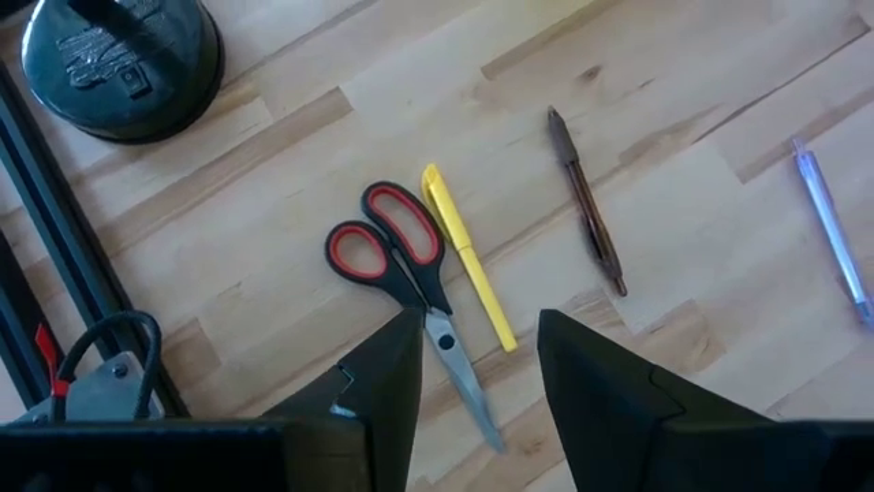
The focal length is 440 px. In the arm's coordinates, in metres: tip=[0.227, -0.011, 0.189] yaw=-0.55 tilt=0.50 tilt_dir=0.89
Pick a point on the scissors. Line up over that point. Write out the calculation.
Scissors: pixel (414, 289)
Spot straight below the gripper: (437, 321)
Offset right in the image ≈ -0.016 m
Offset up in the image ≈ 0.021 m
Image right, in the arm's axes = (cos(yaw), sin(yaw)) = (cos(-0.55), sin(-0.55)) = (0.853, -0.523)
Image up, in the arm's axes = (-sin(yaw), cos(yaw)) = (0.523, 0.853)
Move = offset right * image right + offset up * image up = -0.016 * (0.853, -0.523) + 0.021 * (0.523, 0.853) = (-0.003, 0.026) m
Target = tip + move = (0.227, -0.011) + (-0.003, 0.026) = (0.224, 0.015) m
Distance to move = sqrt((-0.003)^2 + 0.026^2) = 0.026 m
Lined up before the move (within 0.02 m)? 0.026 >= 0.02, so no
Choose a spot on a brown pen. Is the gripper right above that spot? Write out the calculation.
Brown pen: pixel (598, 237)
Spot straight below the gripper: (437, 321)
Offset right in the image ≈ 0.111 m
Offset up in the image ≈ 0.056 m
Image right, in the arm's axes = (cos(yaw), sin(yaw)) = (cos(-0.55), sin(-0.55)) = (0.853, -0.523)
Image up, in the arm's axes = (-sin(yaw), cos(yaw)) = (0.523, 0.853)
Move = offset right * image right + offset up * image up = 0.111 * (0.853, -0.523) + 0.056 * (0.523, 0.853) = (0.124, -0.010) m
Target = tip + move = (0.227, -0.011) + (0.124, -0.010) = (0.351, -0.021) m
Distance to move = sqrt(0.124^2 + (-0.010)^2) = 0.124 m
Lined up (within 0.02 m)? 0.124 >= 0.02, so no
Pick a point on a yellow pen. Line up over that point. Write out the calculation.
Yellow pen: pixel (434, 192)
Spot straight below the gripper: (437, 321)
Offset right in the image ≈ -0.003 m
Offset up in the image ≈ 0.086 m
Image right, in the arm's axes = (cos(yaw), sin(yaw)) = (cos(-0.55), sin(-0.55)) = (0.853, -0.523)
Image up, in the arm's axes = (-sin(yaw), cos(yaw)) = (0.523, 0.853)
Move = offset right * image right + offset up * image up = -0.003 * (0.853, -0.523) + 0.086 * (0.523, 0.853) = (0.042, 0.075) m
Target = tip + move = (0.227, -0.011) + (0.042, 0.075) = (0.269, 0.064) m
Distance to move = sqrt(0.042^2 + 0.075^2) = 0.086 m
Lined up before the move (within 0.02 m)? 0.086 >= 0.02, so no
